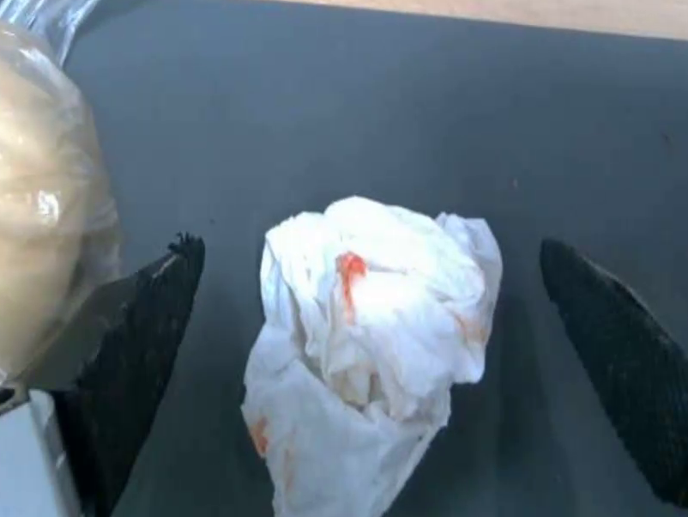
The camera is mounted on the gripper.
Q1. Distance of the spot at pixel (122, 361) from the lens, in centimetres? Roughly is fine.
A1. 8

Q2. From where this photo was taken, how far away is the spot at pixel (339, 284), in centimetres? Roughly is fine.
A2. 10

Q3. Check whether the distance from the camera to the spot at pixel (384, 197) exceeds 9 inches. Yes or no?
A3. no

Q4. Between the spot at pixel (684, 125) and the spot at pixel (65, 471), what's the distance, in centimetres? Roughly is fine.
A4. 24

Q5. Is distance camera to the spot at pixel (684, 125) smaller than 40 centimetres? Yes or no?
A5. yes

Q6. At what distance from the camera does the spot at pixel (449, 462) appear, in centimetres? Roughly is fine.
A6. 11

